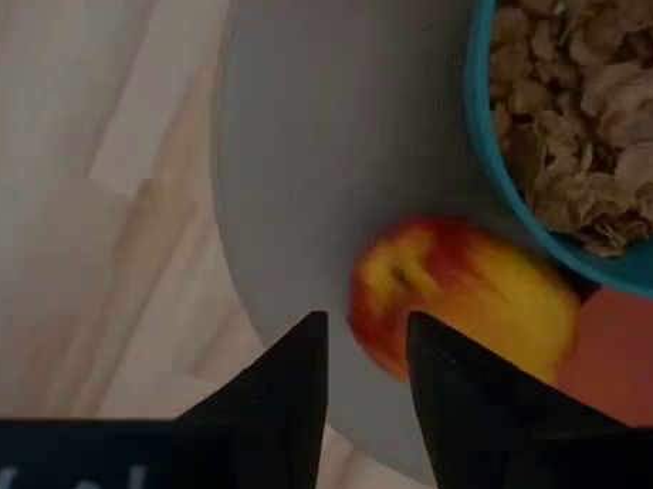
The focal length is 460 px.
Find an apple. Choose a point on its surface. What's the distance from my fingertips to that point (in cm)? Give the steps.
Where the fingertips would meet: at (376, 337), depth ≈ 11.0 cm
Apple: at (439, 271), depth ≈ 15.4 cm
Ahead = object depth − fingertip depth = 15.4 − 11.0 = 4.4 cm
Right of the fingertips ≈ 2.5 cm
Down from the fingertips ≈ -1.4 cm
Total distance = √(ahead² + right² + down²) = √(4.4² + 2.5² + (-1.4)²) = 5.3 cm
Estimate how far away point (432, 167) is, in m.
0.207
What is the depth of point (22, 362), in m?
0.223
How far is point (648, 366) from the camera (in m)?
0.227
